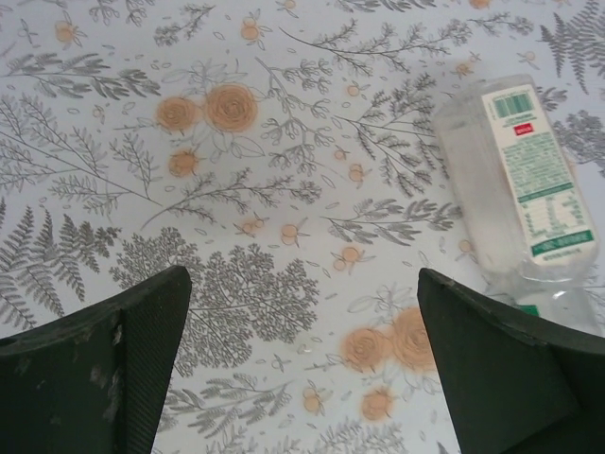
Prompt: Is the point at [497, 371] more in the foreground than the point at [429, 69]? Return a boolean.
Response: true

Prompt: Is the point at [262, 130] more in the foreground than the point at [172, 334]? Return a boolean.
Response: false

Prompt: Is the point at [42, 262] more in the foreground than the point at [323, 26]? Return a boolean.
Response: true

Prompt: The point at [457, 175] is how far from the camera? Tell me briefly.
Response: It's roughly 26.9 cm from the lens.

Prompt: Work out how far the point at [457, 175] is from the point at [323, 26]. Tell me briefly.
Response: It comes to 16.1 cm.

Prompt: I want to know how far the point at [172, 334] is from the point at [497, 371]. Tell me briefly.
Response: It's about 10.2 cm.

